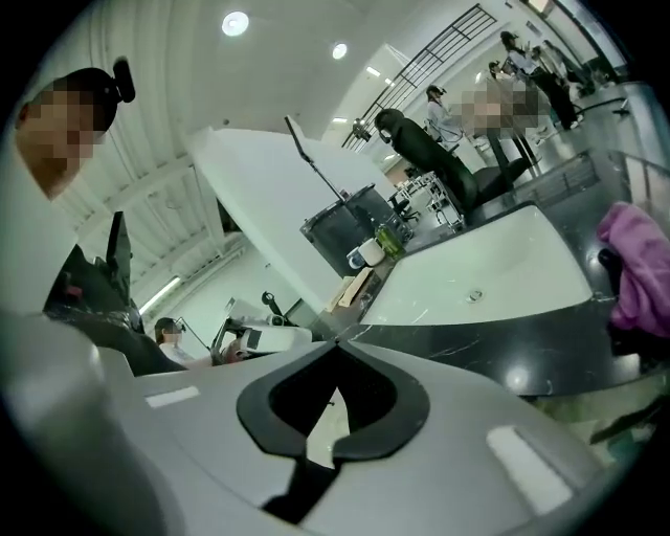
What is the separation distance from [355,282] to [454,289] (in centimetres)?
35.7

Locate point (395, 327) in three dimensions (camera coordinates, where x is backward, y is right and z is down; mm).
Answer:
(-274, 107, 114)

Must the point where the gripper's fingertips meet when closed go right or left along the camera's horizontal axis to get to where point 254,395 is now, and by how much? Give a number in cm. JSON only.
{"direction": "left", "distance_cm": 2.6}

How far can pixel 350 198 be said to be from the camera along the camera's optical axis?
1952mm

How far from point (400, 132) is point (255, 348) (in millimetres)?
1076

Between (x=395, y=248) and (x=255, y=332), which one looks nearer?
(x=255, y=332)

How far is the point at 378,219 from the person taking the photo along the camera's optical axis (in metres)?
1.980

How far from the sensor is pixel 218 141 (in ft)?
3.099

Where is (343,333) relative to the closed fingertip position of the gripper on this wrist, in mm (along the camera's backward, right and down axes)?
(-275, 24, 117)

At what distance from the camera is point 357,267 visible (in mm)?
719

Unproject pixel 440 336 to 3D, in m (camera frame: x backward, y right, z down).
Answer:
(-0.188, 0.143, 0.099)

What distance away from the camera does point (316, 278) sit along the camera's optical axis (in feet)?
3.615

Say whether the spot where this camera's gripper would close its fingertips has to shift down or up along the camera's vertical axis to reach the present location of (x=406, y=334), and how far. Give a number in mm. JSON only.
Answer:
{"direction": "down", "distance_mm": 61}

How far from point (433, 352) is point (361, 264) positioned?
0.562 metres

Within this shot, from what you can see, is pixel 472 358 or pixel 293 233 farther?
pixel 293 233

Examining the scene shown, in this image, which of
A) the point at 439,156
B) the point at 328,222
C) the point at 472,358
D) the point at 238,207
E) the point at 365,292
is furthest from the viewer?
the point at 328,222

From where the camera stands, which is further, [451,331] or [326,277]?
[326,277]

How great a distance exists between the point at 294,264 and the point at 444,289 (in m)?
0.937

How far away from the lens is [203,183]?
1510 mm

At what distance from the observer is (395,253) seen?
0.584 m

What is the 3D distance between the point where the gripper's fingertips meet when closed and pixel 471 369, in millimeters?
162

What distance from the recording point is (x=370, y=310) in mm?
402

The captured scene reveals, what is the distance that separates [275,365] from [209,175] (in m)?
1.518

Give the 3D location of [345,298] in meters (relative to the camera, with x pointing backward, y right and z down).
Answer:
(-0.528, 0.030, 0.112)

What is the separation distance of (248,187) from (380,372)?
1.359m

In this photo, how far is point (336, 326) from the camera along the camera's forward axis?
1.461 ft

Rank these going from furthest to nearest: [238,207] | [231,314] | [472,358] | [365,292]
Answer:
[238,207] → [365,292] → [231,314] → [472,358]
